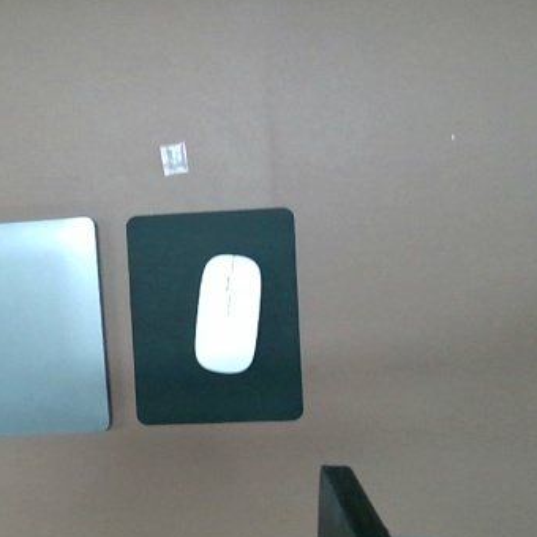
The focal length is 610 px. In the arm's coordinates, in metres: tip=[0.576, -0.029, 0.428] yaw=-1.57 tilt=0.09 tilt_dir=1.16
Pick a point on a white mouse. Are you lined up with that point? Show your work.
White mouse: pixel (231, 277)
Going straight down, the gripper lands at: (207, 289)
Gap right in the picture ≈ 0.023 m
Gap up in the picture ≈ 0.012 m
Picture right, in the arm's axes = (cos(yaw), sin(yaw)) = (cos(-1.57), sin(-1.57)) = (0.001, -1.000)
Picture up, in the arm's axes = (-sin(yaw), cos(yaw)) = (1.000, 0.001)
Move = gap right * picture right + gap up * picture up = 0.023 * (0.001, -1.000) + 0.012 * (1.000, 0.001) = (0.012, -0.023) m
Goal = tip + move = (0.576, -0.029) + (0.012, -0.023) = (0.588, -0.052) m
Distance to move = sqrt(0.012^2 + (-0.023)^2) = 0.026 m
Lined up (within 0.02 m)? 0.026 >= 0.02, so no
